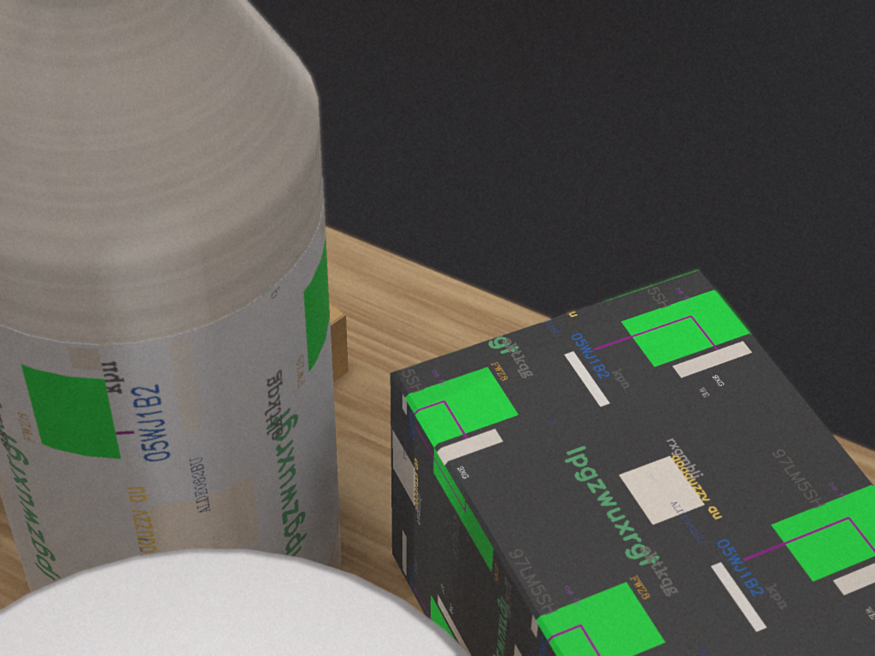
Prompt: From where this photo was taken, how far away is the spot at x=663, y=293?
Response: approx. 32.1 cm

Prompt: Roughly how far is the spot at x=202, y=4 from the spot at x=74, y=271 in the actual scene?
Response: approx. 4.4 cm

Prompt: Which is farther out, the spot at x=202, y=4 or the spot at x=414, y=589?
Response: the spot at x=414, y=589

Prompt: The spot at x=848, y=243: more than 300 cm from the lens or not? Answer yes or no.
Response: no

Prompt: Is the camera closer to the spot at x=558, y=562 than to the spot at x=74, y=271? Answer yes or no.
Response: no

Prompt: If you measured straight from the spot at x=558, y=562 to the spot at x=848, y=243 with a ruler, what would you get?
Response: approx. 110.5 cm

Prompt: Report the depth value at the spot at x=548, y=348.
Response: approx. 31.0 cm

